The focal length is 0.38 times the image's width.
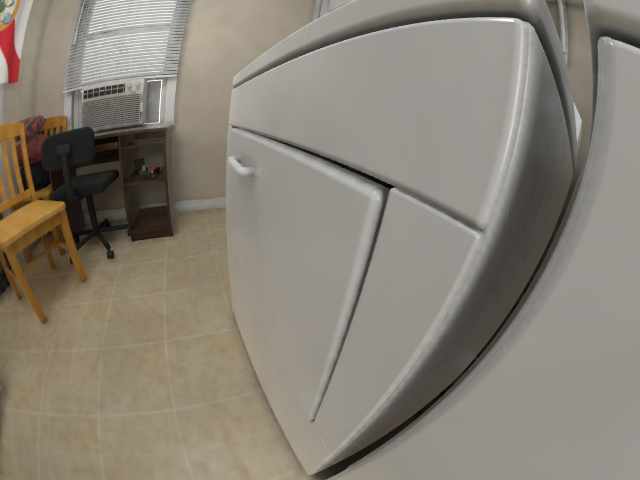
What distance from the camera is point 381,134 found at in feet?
0.463

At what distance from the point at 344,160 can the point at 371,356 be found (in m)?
0.157

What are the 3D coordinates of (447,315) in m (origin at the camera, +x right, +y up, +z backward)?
(0.074, -0.044, -0.122)

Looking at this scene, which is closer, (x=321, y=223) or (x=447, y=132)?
(x=447, y=132)

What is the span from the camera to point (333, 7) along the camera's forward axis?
124.7cm

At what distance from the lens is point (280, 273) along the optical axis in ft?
1.071

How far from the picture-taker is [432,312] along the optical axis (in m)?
0.123

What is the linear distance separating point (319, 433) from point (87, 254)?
5.658 ft

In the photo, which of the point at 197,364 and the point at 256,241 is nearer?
the point at 256,241

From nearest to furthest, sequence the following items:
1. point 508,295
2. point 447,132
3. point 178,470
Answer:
point 447,132
point 508,295
point 178,470

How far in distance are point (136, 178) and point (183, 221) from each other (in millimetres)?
530

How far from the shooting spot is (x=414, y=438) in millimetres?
135

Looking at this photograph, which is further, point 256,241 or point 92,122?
point 92,122

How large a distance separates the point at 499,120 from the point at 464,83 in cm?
2.7

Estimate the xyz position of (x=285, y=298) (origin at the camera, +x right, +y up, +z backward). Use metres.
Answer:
(-0.047, -0.080, -0.322)

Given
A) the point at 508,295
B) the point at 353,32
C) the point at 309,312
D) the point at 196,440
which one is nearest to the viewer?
the point at 353,32

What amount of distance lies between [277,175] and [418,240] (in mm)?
215

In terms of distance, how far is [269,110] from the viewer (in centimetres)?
31.3

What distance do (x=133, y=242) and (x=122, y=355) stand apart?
93.1 centimetres

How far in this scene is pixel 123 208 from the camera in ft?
4.947

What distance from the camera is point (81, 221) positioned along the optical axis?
124.9 centimetres

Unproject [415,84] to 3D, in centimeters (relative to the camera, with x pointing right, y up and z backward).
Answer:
(5.4, 8.8, -11.0)

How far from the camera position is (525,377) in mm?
72
